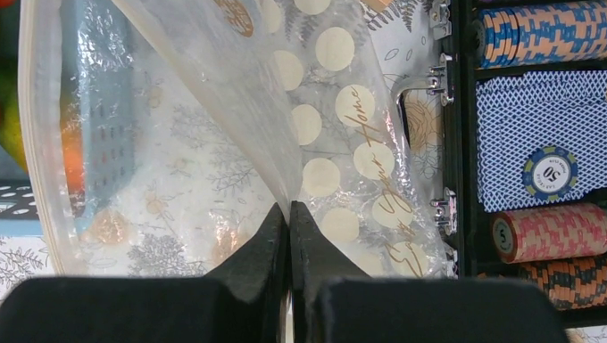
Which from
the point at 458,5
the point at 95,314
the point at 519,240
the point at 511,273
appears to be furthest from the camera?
the point at 511,273

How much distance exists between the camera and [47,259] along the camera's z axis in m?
0.31

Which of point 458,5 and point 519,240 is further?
point 519,240

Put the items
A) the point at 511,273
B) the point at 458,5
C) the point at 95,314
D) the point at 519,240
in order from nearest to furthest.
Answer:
the point at 95,314 < the point at 458,5 < the point at 519,240 < the point at 511,273

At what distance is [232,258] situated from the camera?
0.09 metres

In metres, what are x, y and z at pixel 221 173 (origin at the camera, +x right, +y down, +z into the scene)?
(-0.065, 0.001, 0.306)

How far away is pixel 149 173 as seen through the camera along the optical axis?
0.30 metres

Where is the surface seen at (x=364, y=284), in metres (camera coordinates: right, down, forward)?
(0.005, 0.010, 0.035)

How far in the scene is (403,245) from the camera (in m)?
0.32

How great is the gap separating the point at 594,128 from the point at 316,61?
20.8 centimetres

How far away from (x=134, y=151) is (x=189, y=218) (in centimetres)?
6.9

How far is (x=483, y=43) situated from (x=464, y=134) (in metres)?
0.06

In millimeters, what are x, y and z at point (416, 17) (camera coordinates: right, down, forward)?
(85, -117, 291)

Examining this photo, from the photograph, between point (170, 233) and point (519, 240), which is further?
point (170, 233)

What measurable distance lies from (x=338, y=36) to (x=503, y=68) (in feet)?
0.40

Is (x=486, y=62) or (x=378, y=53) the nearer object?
(x=486, y=62)

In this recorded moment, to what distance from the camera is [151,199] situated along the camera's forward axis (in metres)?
0.31

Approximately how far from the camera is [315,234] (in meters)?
0.11

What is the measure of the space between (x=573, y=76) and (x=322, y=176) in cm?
19.4

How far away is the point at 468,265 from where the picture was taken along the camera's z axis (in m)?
0.29

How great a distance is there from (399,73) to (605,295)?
22.4cm

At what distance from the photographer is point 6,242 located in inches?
12.20

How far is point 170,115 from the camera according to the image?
0.973ft
